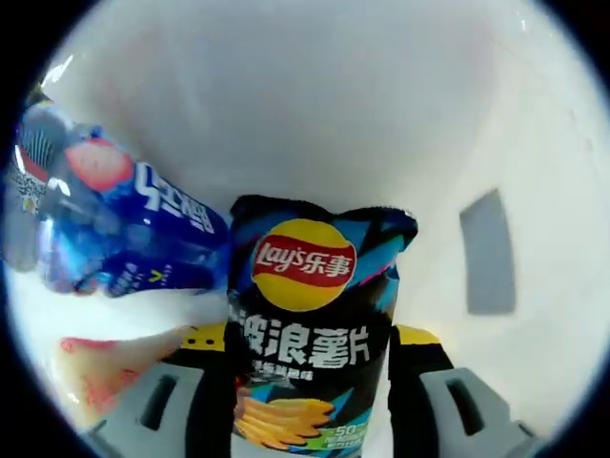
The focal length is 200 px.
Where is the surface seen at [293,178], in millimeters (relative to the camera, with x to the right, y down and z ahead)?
(-13, -31, 119)

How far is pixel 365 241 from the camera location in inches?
4.13

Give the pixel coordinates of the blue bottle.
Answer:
[114,229]

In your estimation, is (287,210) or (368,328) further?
(287,210)

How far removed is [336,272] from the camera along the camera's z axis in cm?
9.6

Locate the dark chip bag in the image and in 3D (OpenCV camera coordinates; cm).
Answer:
(310,315), at (-0.2, 3.9, 8.7)

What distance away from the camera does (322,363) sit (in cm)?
7.9

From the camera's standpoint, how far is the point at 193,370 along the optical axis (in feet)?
0.165

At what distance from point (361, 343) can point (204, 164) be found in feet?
0.496

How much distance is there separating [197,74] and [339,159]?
0.103 m

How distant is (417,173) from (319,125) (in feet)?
0.190

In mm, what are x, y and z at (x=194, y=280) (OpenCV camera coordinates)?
(-71, 30, 102)

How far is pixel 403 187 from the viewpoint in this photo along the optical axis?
10.3 cm

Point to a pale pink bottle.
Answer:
(105, 372)

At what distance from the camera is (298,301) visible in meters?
0.090

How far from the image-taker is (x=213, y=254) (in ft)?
0.374

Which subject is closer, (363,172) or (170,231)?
(170,231)

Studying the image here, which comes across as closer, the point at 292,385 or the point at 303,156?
the point at 292,385

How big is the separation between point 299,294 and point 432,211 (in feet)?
0.281

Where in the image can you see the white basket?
(381,114)

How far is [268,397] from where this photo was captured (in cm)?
7.3
